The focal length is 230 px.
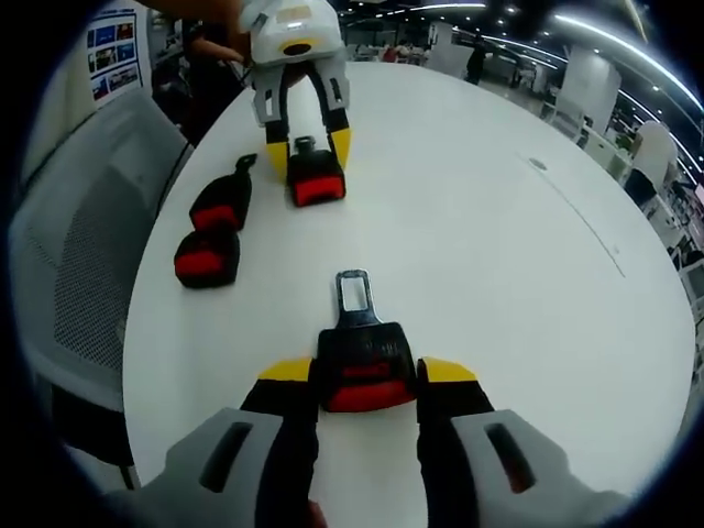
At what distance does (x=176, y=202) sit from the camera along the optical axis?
0.231 metres

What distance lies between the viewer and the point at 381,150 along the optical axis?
0.294 meters

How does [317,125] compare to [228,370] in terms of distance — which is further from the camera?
[317,125]

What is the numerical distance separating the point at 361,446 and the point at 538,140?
27.90 inches

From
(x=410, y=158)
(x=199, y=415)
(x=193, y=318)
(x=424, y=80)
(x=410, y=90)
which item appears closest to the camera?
(x=199, y=415)

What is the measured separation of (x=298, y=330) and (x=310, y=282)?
3.9 centimetres

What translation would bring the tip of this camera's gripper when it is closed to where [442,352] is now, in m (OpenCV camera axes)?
(0.052, -0.003, 0.015)

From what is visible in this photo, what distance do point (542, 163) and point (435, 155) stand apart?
0.890ft

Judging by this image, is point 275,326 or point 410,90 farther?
point 410,90

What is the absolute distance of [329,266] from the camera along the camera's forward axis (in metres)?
0.179

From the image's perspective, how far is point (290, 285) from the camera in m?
0.168

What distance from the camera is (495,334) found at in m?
0.147

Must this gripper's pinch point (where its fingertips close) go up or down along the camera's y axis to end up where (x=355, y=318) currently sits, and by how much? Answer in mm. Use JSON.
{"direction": "up", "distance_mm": 28}

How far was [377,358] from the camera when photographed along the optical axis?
0.113 metres

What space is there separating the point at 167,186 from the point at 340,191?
28.8cm

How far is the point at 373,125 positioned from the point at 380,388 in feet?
1.244

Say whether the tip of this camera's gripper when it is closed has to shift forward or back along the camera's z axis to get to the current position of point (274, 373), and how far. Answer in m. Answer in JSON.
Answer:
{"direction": "back", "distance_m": 0.036}

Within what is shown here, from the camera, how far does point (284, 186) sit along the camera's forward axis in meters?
0.241

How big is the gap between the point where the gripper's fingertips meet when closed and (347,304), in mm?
47

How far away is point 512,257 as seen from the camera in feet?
0.633

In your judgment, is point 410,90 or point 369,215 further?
point 410,90

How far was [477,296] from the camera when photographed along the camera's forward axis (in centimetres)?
16.7

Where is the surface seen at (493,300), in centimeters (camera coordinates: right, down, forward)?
(10.9, 2.9, 16.4)

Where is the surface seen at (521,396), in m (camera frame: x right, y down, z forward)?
(0.118, 0.095, 0.117)

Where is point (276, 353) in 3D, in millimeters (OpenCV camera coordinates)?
(-53, 57, 137)

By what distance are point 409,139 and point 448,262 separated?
0.769ft

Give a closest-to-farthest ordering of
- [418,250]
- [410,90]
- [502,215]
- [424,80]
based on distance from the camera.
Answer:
[418,250]
[502,215]
[410,90]
[424,80]
